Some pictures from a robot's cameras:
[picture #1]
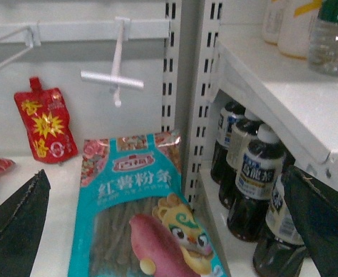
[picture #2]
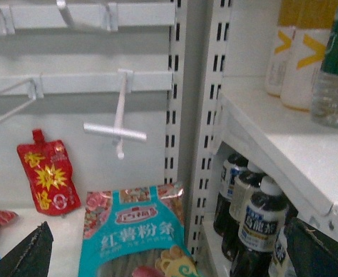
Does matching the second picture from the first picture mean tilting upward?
Yes.
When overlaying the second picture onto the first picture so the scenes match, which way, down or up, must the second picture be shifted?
Up.
